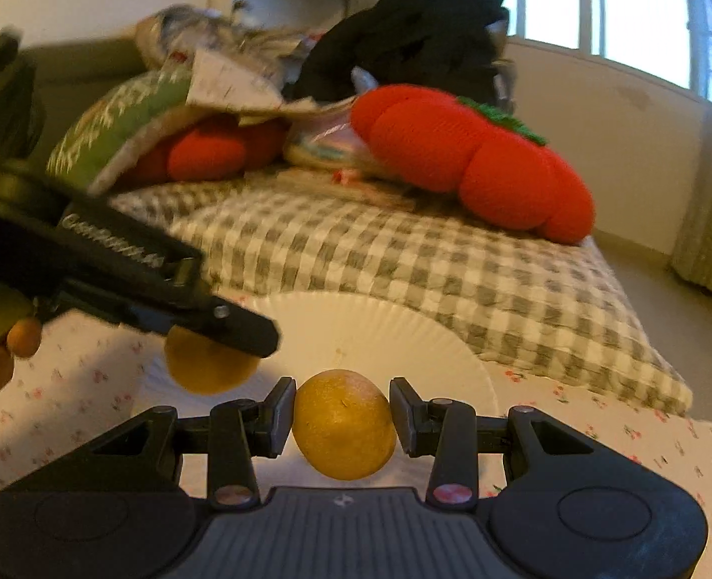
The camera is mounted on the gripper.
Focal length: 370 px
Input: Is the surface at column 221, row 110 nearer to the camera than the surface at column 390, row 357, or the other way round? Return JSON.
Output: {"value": "surface at column 390, row 357"}
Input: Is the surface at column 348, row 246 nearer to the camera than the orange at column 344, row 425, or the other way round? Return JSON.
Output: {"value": "orange at column 344, row 425"}
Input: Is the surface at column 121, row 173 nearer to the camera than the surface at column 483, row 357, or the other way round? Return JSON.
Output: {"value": "surface at column 483, row 357"}
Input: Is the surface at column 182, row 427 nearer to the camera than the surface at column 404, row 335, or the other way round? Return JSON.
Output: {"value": "surface at column 182, row 427"}
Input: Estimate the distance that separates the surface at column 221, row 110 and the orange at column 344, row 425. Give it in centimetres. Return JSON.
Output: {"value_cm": 57.9}
